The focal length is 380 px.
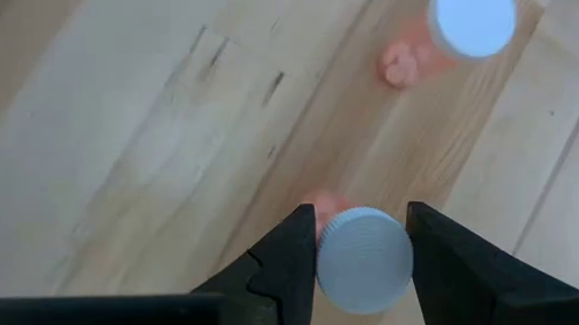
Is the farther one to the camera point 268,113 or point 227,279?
point 268,113

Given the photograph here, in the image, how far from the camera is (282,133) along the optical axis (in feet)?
0.539

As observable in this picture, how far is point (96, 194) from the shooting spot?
157mm

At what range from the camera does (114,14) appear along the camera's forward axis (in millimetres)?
157

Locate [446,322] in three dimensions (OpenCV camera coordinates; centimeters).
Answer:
(3.2, 3.3, 7.5)

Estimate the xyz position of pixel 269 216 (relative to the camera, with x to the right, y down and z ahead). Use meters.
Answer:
(-0.008, 0.023, 0.164)

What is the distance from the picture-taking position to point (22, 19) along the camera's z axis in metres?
0.154

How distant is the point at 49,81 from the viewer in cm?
15.5

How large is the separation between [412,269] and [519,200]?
4.55 inches

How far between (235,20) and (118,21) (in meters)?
0.046

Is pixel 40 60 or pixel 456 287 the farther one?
pixel 40 60

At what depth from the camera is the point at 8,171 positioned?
15.4cm

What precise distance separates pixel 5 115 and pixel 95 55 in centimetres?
4.0

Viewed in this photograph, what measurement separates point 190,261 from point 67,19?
0.108m

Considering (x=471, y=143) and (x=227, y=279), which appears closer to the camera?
(x=227, y=279)

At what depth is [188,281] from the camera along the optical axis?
161 millimetres

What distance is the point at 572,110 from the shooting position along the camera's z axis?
0.585 feet

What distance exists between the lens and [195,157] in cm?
16.1

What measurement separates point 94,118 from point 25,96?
2.6 centimetres

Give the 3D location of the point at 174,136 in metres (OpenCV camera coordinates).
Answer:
(-0.047, -0.011, 0.160)
